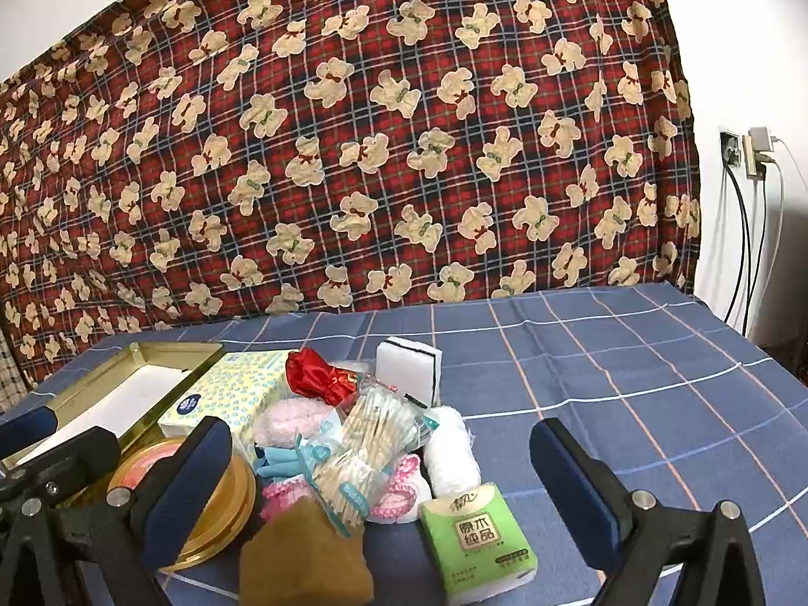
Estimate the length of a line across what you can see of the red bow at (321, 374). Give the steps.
Real size: about 2.8 cm
Endpoints: (314, 398), (326, 361)
Apparent size = sqrt((326 - 314)^2 + (398 - 361)^2) = 39 px
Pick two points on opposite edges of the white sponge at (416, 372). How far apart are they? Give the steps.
Real size: about 5.9 cm
Endpoints: (375, 364), (440, 378)
Apparent size = sqrt((440 - 375)^2 + (378 - 364)^2) = 66 px
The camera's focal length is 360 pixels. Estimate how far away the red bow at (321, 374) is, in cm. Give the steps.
Depth = focal length * real size / apparent size = 360 * 2.8 / 39 = 25.8 cm
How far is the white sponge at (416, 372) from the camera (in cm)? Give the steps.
Depth = focal length * real size / apparent size = 360 * 5.9 / 66 = 32.2 cm
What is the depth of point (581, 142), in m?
0.443
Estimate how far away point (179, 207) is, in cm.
51.5
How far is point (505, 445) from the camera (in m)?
0.261
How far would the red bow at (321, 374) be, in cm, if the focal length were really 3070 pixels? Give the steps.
Depth = focal length * real size / apparent size = 3070 * 2.8 / 39 = 220.4 cm
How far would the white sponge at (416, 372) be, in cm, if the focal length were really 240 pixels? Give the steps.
Depth = focal length * real size / apparent size = 240 * 5.9 / 66 = 21.5 cm
